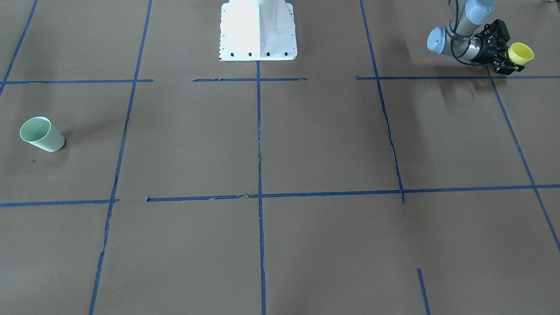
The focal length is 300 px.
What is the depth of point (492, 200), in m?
0.86
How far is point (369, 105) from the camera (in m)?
0.97
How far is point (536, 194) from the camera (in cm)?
88.0
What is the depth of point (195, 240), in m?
0.78
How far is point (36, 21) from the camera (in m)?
1.06
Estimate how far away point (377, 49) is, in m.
1.07
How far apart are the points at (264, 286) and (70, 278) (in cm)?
46.7
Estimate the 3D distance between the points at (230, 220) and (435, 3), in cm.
114.1
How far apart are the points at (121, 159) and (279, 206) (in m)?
0.47
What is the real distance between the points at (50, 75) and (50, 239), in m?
0.53
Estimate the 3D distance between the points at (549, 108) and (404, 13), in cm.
59.2
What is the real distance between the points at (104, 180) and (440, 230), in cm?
93.1
